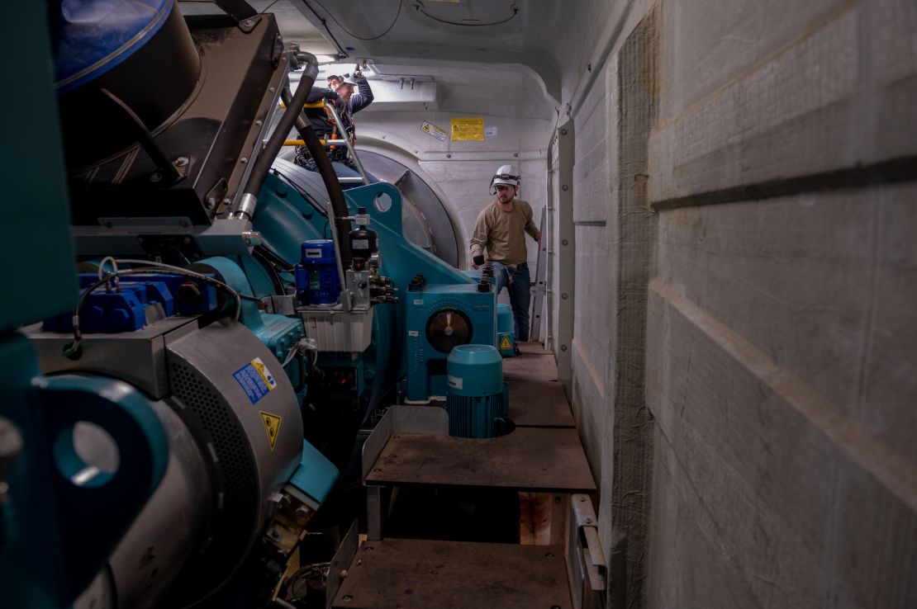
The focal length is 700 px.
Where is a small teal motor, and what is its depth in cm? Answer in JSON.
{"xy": [476, 392], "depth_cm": 418.5}
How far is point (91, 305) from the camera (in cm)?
254.0
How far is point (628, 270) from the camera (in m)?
2.672
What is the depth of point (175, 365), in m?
2.619
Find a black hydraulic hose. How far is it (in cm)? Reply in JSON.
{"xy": [325, 174], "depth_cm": 432.2}
